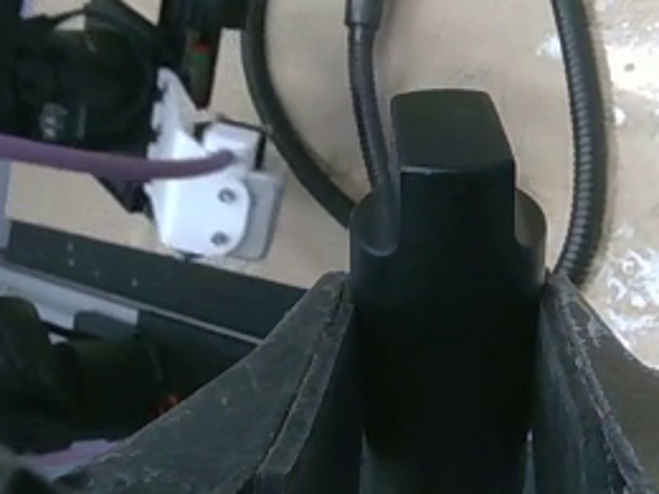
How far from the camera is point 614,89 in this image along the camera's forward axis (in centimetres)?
43.6

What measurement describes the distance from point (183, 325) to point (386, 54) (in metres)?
0.238

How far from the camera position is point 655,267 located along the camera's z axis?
41.7 centimetres

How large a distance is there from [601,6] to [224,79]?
0.285 m

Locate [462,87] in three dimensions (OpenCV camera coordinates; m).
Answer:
(0.068, -0.081, 0.500)

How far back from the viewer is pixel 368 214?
125mm

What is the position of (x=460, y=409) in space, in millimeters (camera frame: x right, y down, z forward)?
(17, 21, 129)

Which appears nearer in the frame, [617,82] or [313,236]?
[617,82]

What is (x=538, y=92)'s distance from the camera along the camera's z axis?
1.532 ft

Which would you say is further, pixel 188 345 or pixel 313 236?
pixel 188 345

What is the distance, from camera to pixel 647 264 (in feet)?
1.378

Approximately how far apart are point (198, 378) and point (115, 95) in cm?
24.8

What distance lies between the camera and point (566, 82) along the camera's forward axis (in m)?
0.455

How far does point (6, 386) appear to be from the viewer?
0.561 meters

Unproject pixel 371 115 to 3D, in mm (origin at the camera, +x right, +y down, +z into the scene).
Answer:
(23, -71, 532)

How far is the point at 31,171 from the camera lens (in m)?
0.840

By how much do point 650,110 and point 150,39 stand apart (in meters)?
0.220

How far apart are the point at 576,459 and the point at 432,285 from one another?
37mm

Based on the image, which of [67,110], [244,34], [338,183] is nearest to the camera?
[67,110]

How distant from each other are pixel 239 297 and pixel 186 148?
0.226m

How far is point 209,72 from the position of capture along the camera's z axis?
44.0cm

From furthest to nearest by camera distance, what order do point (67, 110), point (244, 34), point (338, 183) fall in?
point (244, 34) → point (338, 183) → point (67, 110)
